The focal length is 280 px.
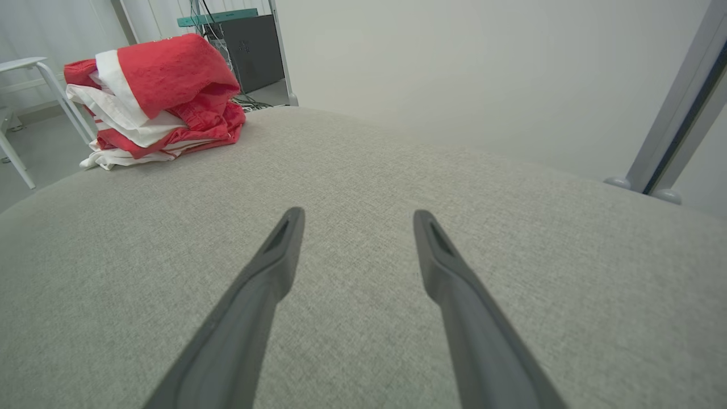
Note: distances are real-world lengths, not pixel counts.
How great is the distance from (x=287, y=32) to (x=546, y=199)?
95.7cm

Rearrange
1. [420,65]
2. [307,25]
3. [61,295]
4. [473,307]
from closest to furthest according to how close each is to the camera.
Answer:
1. [473,307]
2. [61,295]
3. [420,65]
4. [307,25]

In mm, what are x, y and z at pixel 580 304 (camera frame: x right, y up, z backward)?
(120, -58, -148)

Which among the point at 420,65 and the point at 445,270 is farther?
the point at 420,65

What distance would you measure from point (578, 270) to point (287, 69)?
3.477 feet

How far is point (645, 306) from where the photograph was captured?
0.472 feet

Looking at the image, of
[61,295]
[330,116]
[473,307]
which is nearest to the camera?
[473,307]

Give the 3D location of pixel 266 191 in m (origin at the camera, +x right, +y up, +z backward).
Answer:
(-0.090, 0.009, -0.262)

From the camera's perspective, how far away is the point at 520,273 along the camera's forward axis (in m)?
0.17

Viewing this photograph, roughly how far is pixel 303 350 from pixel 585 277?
0.553 feet

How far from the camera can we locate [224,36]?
5.935ft

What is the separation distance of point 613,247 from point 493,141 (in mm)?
455

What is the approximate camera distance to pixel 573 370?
0.399ft

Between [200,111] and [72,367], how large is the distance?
280 mm

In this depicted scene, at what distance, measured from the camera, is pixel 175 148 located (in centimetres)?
33.7

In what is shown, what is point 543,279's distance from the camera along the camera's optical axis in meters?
0.16

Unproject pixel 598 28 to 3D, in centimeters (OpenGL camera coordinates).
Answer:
(36.2, 26.1, -40.3)

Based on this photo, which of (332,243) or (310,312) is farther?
(332,243)

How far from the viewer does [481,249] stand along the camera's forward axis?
186mm

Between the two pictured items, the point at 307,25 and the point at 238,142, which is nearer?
the point at 238,142

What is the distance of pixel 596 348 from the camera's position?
128 millimetres

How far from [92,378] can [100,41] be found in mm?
3680

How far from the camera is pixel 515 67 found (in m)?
0.51
